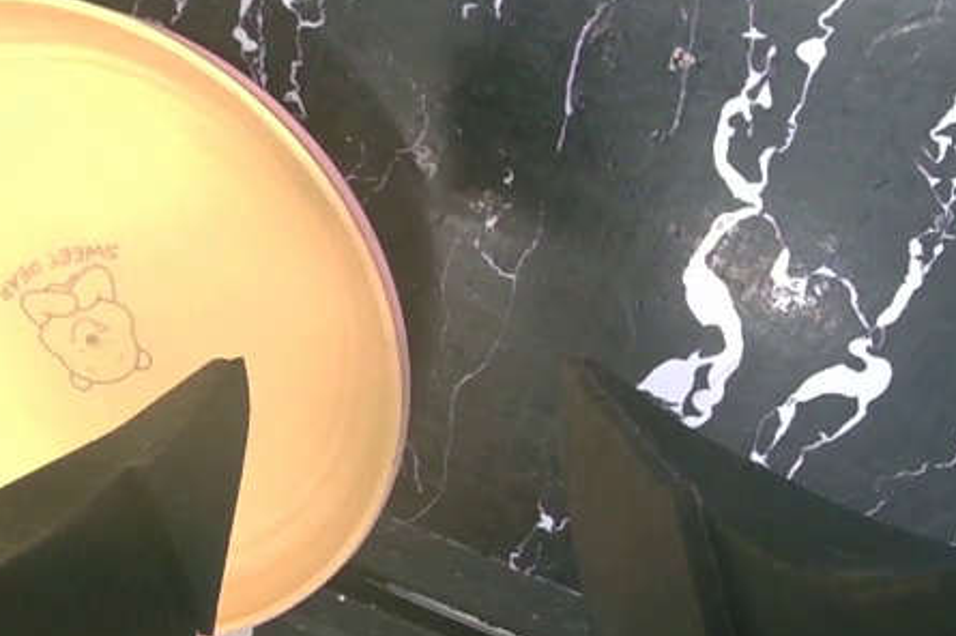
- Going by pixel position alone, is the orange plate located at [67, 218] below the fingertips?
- no
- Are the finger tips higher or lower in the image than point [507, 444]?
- higher
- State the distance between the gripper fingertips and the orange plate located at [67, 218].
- 0.164 m
